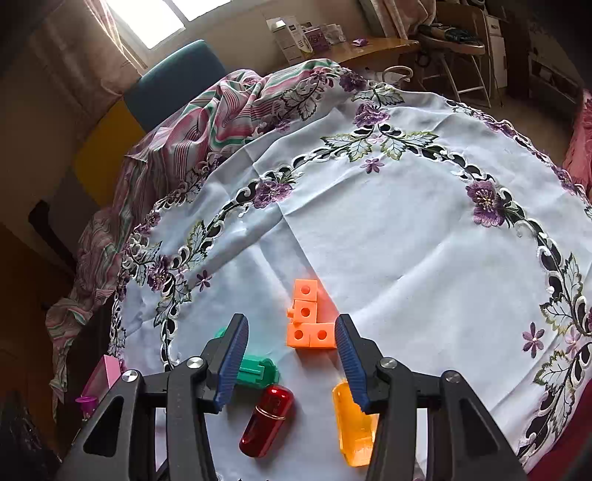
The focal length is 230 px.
- how far the glossy red capsule at <266, 420> from the green flanged block at <255, 372>
[cm] No need to be exact.
= 4
- What distance separates the green flanged block at <255, 372> from the camera (cm)? No need to be exact.
= 16
- Can you tell if the glossy red capsule at <266, 420> is more than 20 cm away from the camera?
= no
- Is the point at <337, 297> less than 30 cm out from the lens?
= yes
- So how much further back is the point at <115, 145> than the point at <394, 438>, then (cm)? No need to be exact.
= 55
- How far is the point at <295, 295> away from the point at <115, 145> (cm)? No need to be exact.
= 91
- Compute the norm of the vector from the point at <394, 438> to the point at <114, 249>. [cm] No need to be exact.
= 75
- For the log: distance between the point at <298, 142> and the point at <337, 297> (cm)? No need to be exact.
= 26
